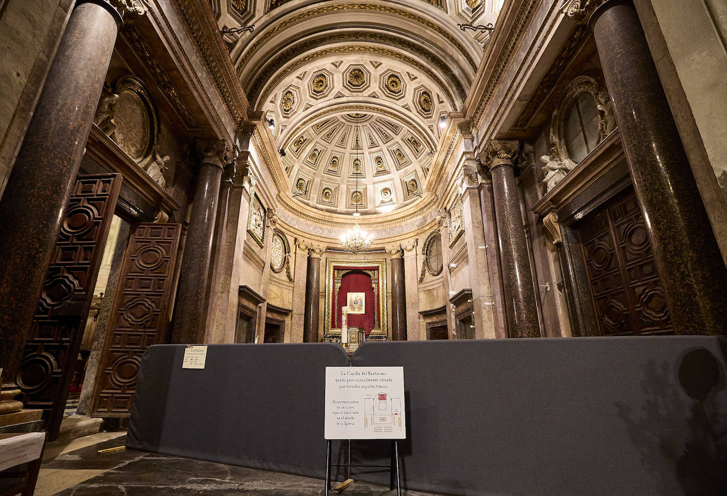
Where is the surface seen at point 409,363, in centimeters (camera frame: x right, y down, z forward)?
(31, 79, 230)

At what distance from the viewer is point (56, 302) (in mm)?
3750

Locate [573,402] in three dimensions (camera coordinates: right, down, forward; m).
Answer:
(1.24, 0.91, 1.99)

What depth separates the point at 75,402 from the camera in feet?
22.6

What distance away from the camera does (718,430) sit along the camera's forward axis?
5.93 ft

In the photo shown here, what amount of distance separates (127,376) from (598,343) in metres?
5.67

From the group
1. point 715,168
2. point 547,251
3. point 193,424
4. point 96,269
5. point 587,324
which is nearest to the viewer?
point 715,168

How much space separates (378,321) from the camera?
1351cm

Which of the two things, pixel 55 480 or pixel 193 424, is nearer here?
pixel 55 480

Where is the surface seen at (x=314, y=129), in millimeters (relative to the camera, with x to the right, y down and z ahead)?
(-1936, -4678, 13320)

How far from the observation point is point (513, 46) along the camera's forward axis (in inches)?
231

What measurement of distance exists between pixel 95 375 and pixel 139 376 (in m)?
2.51

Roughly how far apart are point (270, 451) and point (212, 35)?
6.47 meters

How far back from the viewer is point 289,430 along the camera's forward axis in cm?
249

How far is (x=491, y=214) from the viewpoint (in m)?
7.14

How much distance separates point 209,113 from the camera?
6316 mm

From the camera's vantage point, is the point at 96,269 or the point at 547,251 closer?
the point at 96,269

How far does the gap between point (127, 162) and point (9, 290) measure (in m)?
3.02

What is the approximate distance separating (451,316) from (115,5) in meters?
9.38

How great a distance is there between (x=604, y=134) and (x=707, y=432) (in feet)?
13.6

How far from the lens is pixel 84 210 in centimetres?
419

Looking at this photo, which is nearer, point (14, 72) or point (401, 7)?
point (14, 72)

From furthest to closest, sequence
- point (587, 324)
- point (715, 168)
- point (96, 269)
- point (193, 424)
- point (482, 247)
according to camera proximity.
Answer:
point (482, 247) → point (587, 324) → point (96, 269) → point (193, 424) → point (715, 168)
